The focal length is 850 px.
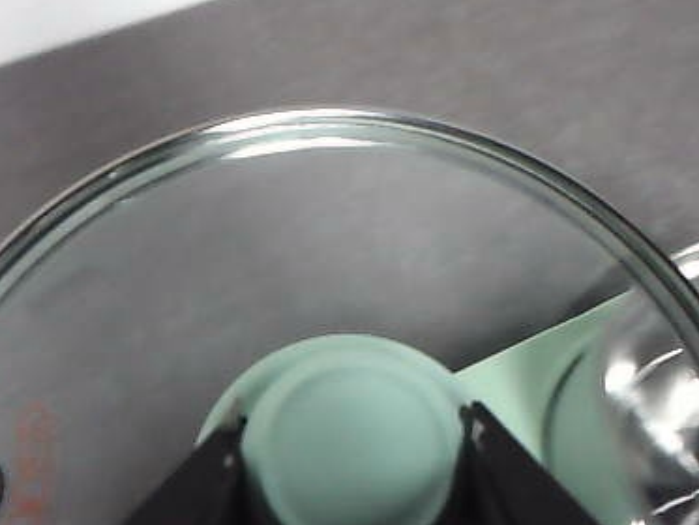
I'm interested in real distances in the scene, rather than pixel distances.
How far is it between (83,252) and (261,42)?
417 mm

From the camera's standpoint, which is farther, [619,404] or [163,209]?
[619,404]

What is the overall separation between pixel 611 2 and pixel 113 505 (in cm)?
54.0

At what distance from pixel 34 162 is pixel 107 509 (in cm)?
38.4

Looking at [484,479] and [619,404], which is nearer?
[484,479]

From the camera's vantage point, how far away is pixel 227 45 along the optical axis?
1.805ft

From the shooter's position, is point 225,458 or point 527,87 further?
point 527,87

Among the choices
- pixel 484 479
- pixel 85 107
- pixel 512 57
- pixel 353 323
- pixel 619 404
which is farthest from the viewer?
pixel 512 57

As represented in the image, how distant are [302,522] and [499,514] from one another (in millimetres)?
23

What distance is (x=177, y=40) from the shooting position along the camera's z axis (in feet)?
1.805

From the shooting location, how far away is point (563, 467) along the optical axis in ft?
1.192

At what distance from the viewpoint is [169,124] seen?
518mm

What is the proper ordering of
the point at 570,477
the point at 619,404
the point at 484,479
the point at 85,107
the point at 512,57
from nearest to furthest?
the point at 484,479 < the point at 619,404 < the point at 570,477 < the point at 85,107 < the point at 512,57

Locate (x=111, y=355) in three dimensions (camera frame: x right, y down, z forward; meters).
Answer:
(-0.046, 0.018, 0.166)

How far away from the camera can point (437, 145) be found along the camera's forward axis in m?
0.174

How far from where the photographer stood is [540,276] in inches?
18.22

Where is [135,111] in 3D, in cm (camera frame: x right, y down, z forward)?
(-13.1, -9.3, 52.1)

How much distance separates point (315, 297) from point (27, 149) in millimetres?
196

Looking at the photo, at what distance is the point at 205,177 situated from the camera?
16.9cm

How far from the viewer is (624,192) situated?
51.9cm

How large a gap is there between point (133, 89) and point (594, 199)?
1.363ft

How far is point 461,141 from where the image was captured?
0.569 ft

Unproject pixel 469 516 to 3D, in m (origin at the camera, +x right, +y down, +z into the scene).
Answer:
(0.015, 0.032, 0.108)
